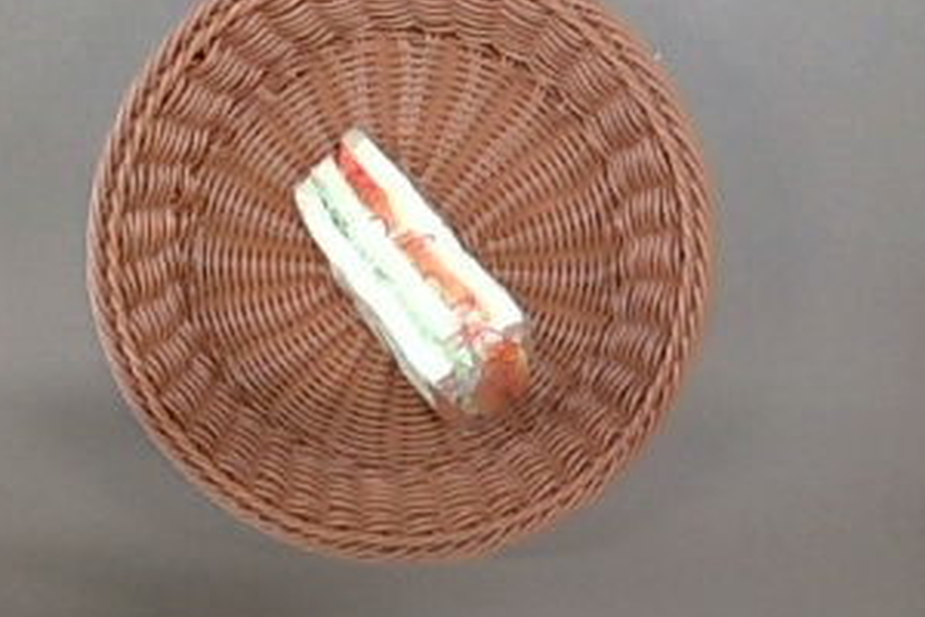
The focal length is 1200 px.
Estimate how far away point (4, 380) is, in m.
0.634
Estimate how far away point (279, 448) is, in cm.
61.5
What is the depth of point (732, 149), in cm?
60.3
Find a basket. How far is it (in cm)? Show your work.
Pixel: (192, 313)
Edges: (87, 246), (707, 246)
Apparent size = 707 - 87 = 620 px
Actual size ~ 29.0 cm
Distance from the camera = focal length * actual size / apparent size = 1200 * 29.0 / 620 = 56.1 cm
